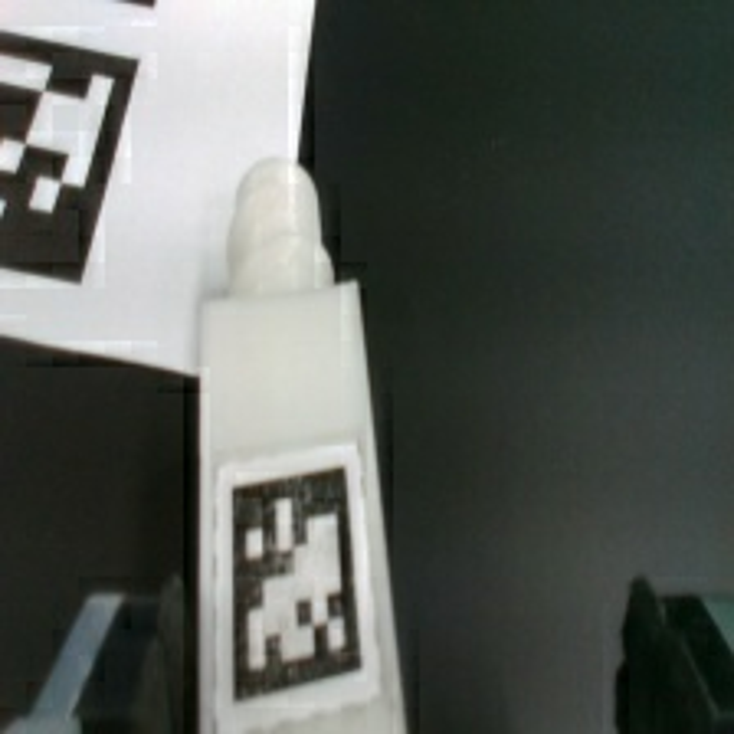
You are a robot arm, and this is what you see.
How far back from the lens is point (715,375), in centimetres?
Roughly 14.4 centimetres from the viewpoint.

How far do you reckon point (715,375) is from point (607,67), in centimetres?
I get 7.1 centimetres.

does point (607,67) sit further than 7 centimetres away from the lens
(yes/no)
Yes

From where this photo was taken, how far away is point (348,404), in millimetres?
Point (348,404) sits about 95 millimetres away.

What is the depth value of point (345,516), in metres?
It's roughly 0.088 metres from the lens.

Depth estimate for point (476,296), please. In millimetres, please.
Roughly 143 millimetres.

